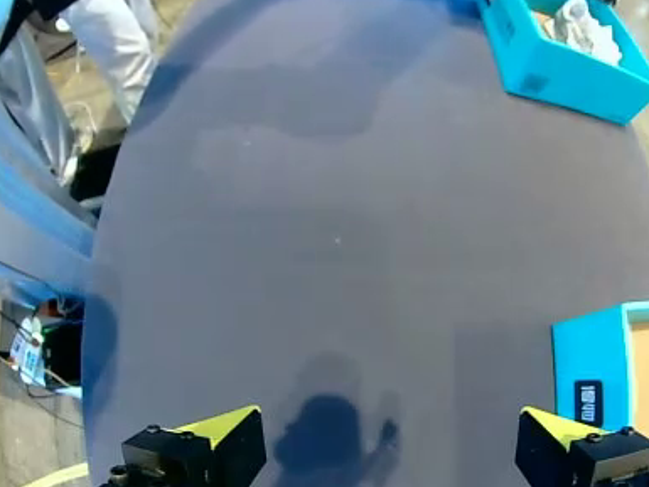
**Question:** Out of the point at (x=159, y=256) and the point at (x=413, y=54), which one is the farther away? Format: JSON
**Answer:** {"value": "point at (x=413, y=54)"}

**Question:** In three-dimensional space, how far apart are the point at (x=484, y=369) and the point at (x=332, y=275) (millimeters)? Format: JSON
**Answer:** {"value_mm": 218}

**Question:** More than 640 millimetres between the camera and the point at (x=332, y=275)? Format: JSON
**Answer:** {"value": false}

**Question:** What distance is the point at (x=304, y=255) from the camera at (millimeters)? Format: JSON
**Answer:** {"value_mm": 433}

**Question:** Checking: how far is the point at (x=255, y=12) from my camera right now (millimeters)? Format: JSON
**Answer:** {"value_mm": 620}

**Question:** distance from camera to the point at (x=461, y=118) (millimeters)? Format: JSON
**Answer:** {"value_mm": 505}

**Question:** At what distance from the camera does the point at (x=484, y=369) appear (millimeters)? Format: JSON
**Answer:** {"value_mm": 376}

